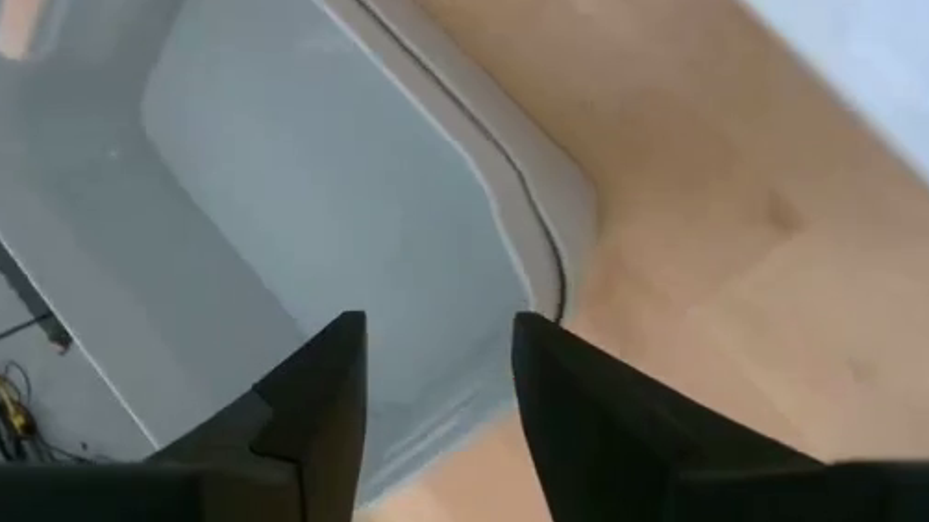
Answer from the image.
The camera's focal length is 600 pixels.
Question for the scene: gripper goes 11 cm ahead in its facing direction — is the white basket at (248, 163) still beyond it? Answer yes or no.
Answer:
Yes
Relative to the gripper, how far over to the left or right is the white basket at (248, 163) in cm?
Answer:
Left: 7.4 cm
